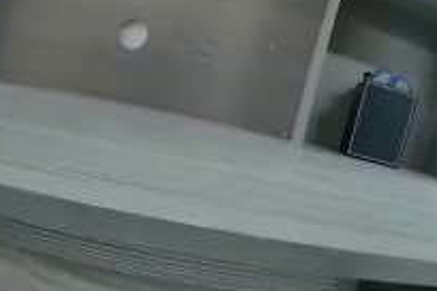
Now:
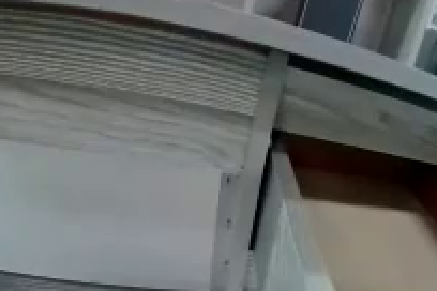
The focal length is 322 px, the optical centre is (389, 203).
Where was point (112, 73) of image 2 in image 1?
[175, 269]
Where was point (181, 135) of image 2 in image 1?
out of view
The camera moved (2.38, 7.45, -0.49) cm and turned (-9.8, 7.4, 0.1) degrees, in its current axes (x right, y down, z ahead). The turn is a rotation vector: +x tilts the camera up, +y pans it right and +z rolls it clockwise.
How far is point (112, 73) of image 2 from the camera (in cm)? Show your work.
In image 1: (175, 269)
Lens distortion: too large to triangulate
Depth ≈ 12.7 cm
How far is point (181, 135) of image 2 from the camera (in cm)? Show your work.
In image 1: out of view, so can't triangulate
Depth ≈ 15.7 cm
